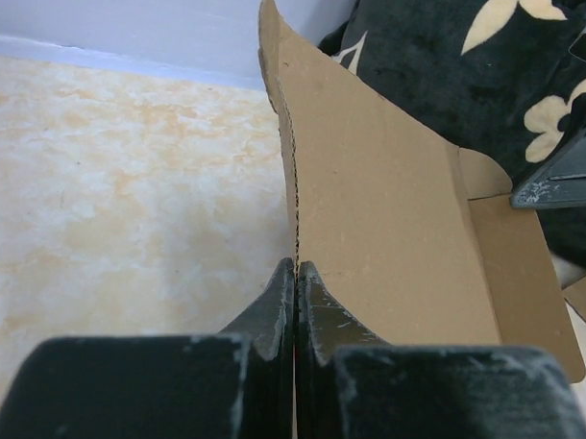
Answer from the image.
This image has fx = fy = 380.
lens-to-point at (31, 300) distance:
28 cm.
depth reading for the point at (109, 205):
36 cm.
the point at (29, 147) camera depth:
38 cm.
the point at (490, 432) distance from lens:
3 cm.
